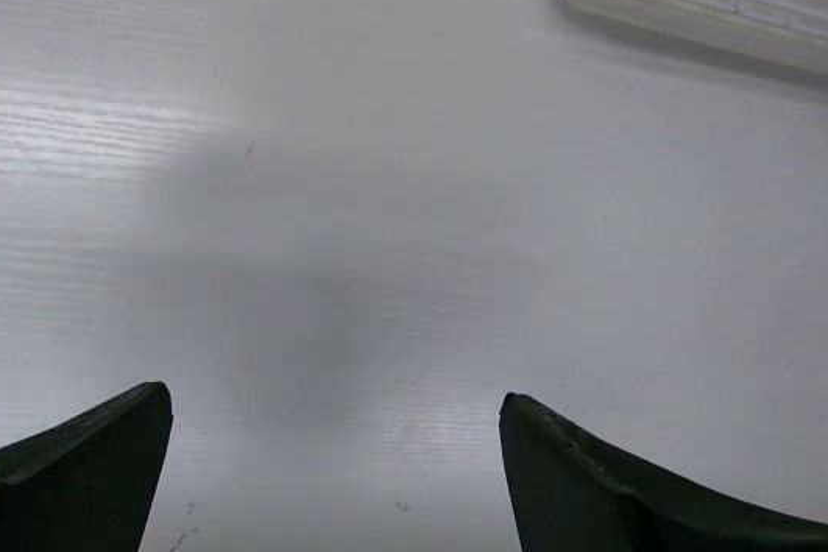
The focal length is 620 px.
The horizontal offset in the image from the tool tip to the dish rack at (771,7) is 7.8 inches right.
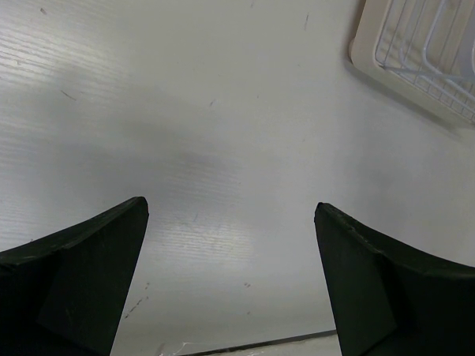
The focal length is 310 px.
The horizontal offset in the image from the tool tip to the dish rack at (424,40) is 9.0 inches right.
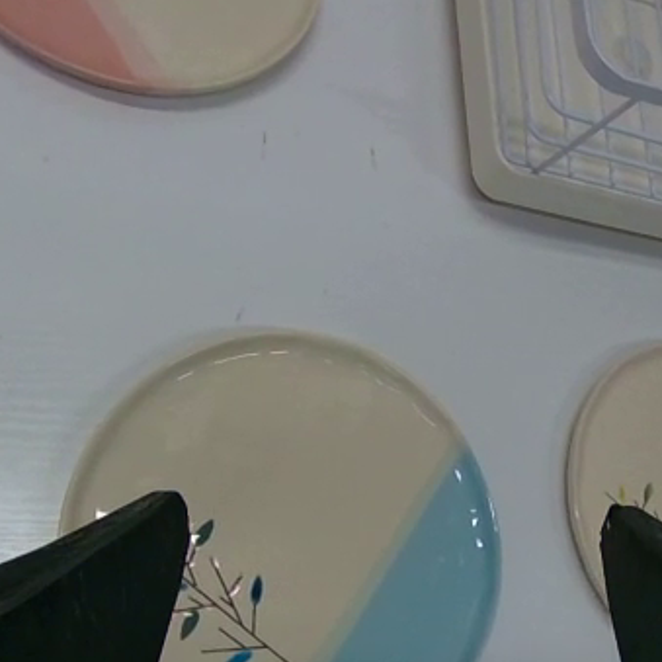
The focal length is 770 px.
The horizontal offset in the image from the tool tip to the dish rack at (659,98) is 4.4 inches right.
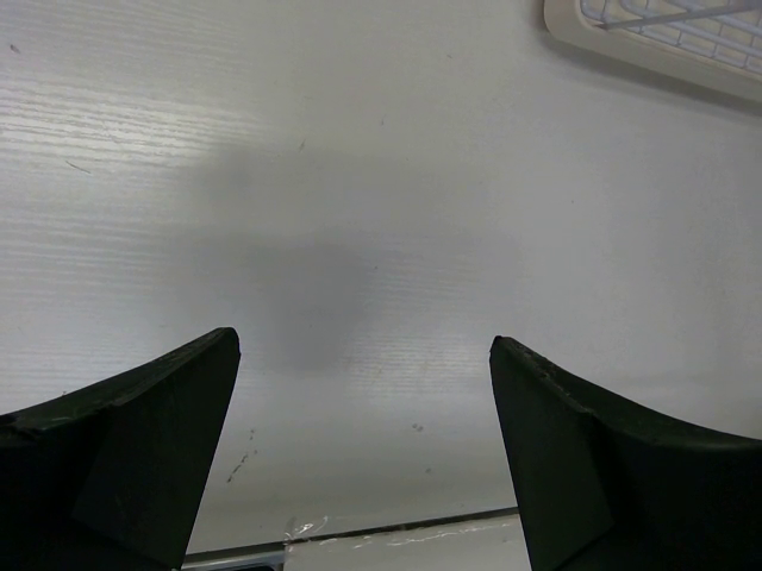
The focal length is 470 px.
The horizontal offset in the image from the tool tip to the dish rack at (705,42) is 8.0 inches right.
